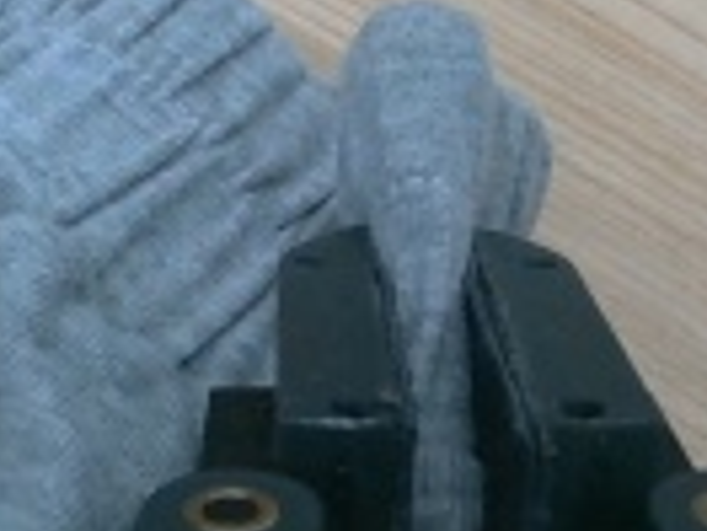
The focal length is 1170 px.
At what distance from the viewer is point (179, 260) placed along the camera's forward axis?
14.1 centimetres

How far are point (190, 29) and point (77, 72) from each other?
0.055 feet

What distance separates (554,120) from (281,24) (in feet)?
0.143

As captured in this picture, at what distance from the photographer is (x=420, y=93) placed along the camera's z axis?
0.403 ft

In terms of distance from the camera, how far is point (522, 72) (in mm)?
178

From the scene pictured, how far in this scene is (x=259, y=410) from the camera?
9.0 centimetres

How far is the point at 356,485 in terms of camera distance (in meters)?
0.079

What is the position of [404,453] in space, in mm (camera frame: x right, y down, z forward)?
(3, 13, 80)

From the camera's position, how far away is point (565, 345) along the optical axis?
0.087 m

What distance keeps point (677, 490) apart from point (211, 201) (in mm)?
87

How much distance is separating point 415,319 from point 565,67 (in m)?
0.091

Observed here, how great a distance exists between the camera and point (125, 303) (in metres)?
0.136

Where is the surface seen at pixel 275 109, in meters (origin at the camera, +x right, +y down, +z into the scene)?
(-0.011, -0.021, 0.156)

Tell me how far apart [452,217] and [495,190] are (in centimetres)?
1.8

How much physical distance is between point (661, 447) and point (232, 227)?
0.261 ft

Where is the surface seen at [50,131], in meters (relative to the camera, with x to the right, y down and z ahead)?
(-0.038, -0.017, 0.145)

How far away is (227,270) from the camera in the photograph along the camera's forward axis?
143mm

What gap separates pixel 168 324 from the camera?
0.448ft
